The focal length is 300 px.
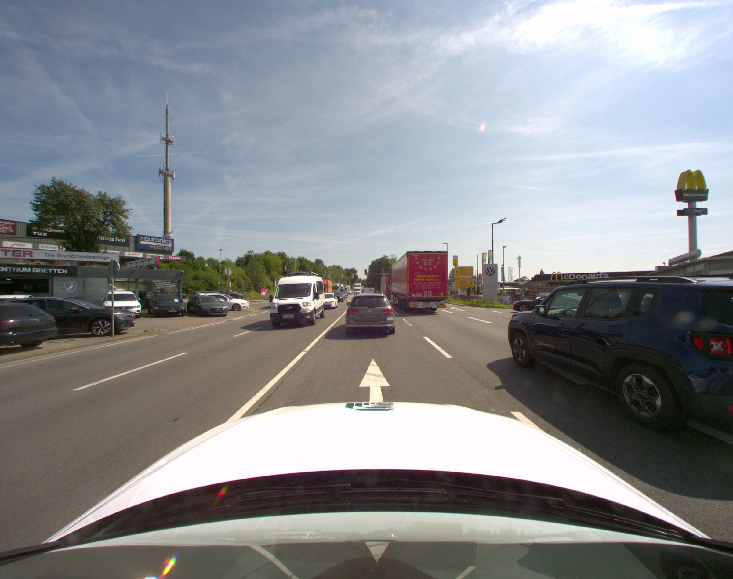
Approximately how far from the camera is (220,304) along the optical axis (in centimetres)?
2117

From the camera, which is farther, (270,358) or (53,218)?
(53,218)

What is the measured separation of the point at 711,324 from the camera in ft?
8.79

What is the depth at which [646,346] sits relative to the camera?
3.16m

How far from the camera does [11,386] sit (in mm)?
5372

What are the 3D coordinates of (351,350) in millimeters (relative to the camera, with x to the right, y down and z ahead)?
(-375, 1525, 7527)

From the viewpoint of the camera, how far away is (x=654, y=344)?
3.11 m

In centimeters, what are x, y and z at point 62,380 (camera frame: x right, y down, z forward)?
(-591, 174, 573)

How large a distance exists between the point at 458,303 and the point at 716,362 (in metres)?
28.1

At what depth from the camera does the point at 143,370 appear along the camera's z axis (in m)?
6.36

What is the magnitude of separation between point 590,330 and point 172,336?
13232mm

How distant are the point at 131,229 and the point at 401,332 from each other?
52.7 m

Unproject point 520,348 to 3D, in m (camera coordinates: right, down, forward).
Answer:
(3.02, 1.14, 5.81)

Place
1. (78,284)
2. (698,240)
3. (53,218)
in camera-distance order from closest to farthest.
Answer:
(78,284)
(698,240)
(53,218)

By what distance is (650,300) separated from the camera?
3301mm

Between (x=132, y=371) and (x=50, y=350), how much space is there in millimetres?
4988

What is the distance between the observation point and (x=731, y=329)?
2.61 m

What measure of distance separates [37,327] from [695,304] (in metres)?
14.3

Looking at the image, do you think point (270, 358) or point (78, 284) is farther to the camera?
point (78, 284)

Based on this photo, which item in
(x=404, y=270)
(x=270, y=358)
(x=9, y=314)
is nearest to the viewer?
(x=270, y=358)

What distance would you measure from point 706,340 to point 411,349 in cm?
539

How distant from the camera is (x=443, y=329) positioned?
11.4 metres
